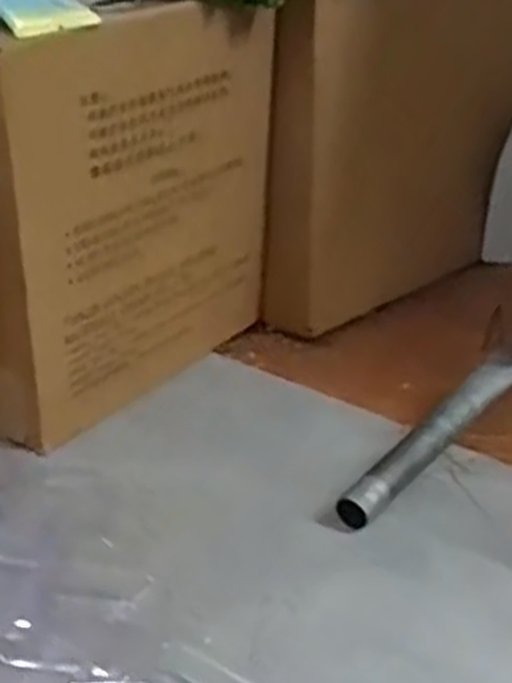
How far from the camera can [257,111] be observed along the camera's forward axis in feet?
2.651

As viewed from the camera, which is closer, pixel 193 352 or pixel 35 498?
pixel 35 498

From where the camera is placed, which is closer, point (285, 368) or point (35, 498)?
point (35, 498)

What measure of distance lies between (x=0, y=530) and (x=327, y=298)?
0.423 metres

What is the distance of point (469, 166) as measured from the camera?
0.987 m

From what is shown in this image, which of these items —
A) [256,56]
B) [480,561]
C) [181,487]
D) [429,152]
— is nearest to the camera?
[480,561]

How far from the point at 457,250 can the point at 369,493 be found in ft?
1.506

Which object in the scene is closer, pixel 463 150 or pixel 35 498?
pixel 35 498

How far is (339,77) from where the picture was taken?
2.634 ft

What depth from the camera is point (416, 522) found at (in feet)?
2.097

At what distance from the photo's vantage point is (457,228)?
1.016m

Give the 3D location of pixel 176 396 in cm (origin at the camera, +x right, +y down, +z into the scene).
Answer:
(-6.2, 4.4, 77.7)

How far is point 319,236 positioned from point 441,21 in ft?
0.658

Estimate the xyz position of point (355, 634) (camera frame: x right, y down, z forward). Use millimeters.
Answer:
(55, 162, 542)

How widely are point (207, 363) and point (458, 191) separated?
1.067 feet

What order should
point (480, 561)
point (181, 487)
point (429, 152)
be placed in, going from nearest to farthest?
point (480, 561) → point (181, 487) → point (429, 152)

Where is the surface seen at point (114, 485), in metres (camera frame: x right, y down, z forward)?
(-0.096, 0.097, 0.662)

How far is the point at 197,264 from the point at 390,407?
0.626 feet

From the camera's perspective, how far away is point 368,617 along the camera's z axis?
555 mm

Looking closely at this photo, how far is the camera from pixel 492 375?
0.736 meters

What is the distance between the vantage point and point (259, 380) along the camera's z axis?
0.787 m

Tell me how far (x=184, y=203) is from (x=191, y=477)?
8.39 inches

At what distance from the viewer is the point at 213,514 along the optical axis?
2.117 feet
